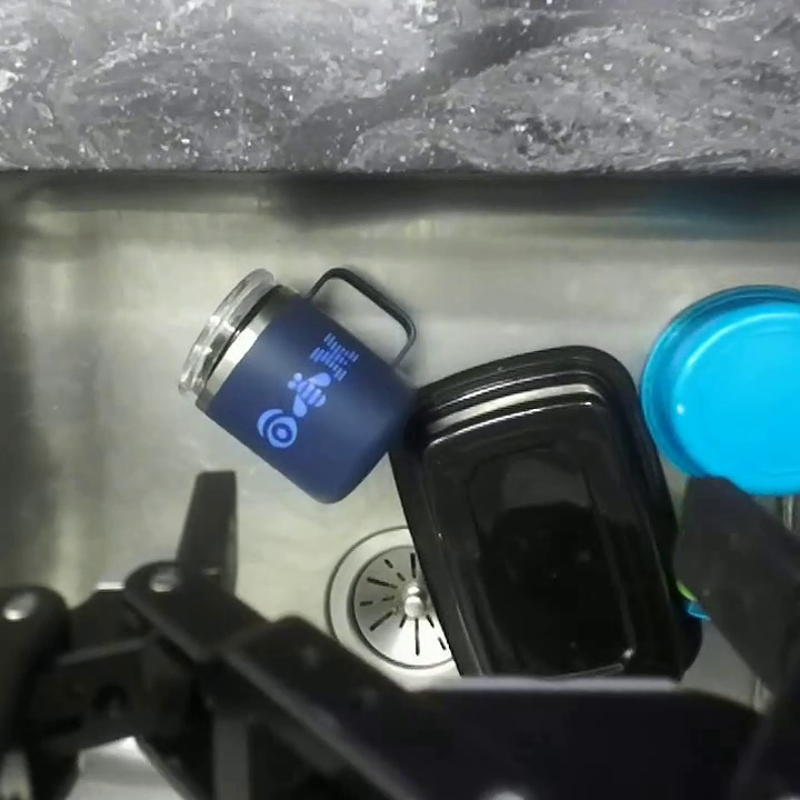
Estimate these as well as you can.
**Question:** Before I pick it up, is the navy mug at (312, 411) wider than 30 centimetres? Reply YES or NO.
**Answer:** NO

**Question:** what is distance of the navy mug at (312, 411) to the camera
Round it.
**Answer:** 44 centimetres

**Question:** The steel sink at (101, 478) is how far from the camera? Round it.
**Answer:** 56 centimetres

